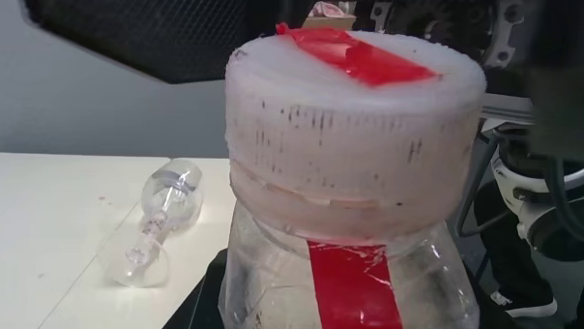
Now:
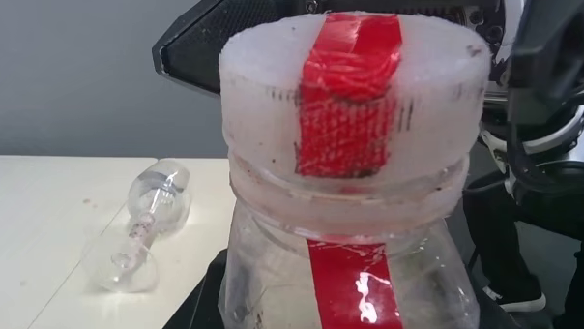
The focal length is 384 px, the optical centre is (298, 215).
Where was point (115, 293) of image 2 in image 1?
[128, 288]
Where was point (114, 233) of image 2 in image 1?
[128, 229]
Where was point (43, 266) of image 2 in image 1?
[59, 260]
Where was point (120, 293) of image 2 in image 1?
[133, 288]
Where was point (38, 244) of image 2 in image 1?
[55, 239]
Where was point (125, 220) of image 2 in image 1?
[138, 217]
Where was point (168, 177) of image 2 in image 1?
[181, 176]
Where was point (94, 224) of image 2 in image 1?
[108, 220]
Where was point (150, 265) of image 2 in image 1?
[162, 261]
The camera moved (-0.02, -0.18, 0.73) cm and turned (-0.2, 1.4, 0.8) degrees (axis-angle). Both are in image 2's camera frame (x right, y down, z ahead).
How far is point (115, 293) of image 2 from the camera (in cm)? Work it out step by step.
Same point in image 1: (128, 288)
Lens distortion: small
Corrected for the turn = (128, 288) rotated by (0.2, -1.4, -0.8) degrees = (118, 290)
Shift in x = 118 - 115 = 3 px, too small to triangulate
Depth by eye ≈ 35.3 cm
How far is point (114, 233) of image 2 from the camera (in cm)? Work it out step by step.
Same point in image 1: (128, 229)
Lens distortion: small
Corrected for the turn = (128, 229) rotated by (0.2, -1.4, -0.8) degrees = (117, 230)
Shift in x = 117 - 114 = 3 px, too small to triangulate
Depth by eye ≈ 42.0 cm
